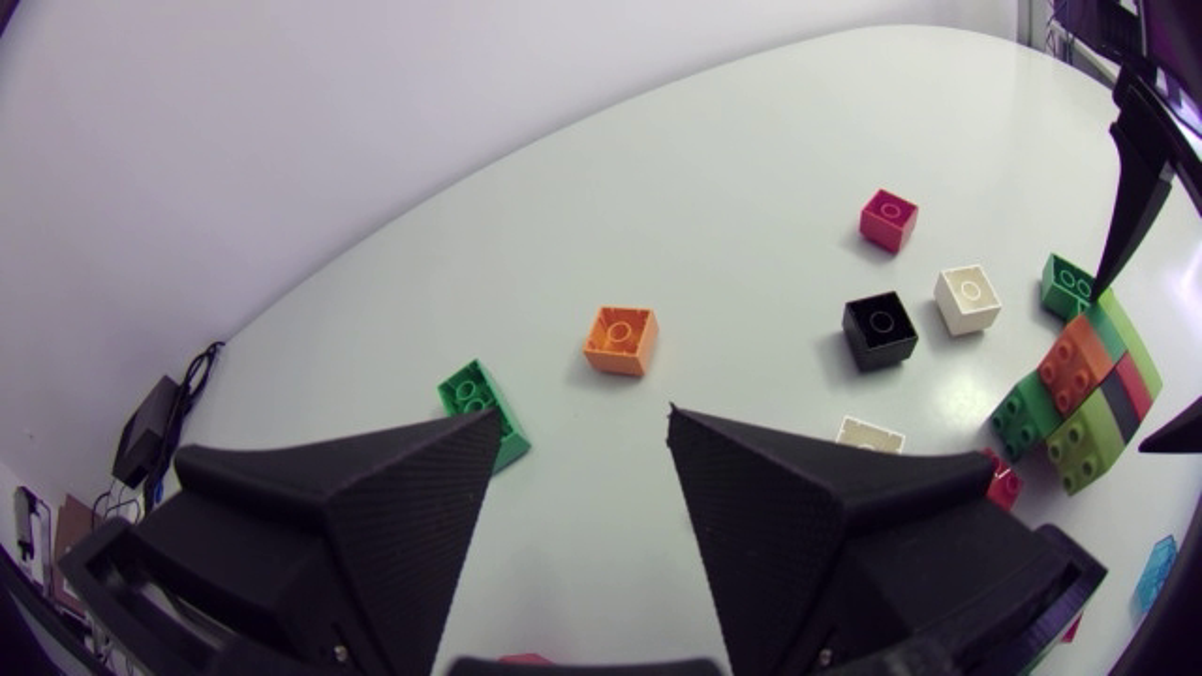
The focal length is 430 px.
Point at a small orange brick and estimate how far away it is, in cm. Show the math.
Position in the image: (620, 340)
Endpoints: (587, 335), (653, 344)
Size in the image = sqrt((653 - 587)^2 + (344 - 335)^2) = 67 px
Real size: about 3.7 cm
Depth = focal length * real size / size in the image = 430 * 3.7 / 67 = 23.7 cm
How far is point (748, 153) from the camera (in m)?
0.33
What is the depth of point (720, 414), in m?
0.20
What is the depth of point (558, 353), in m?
0.26
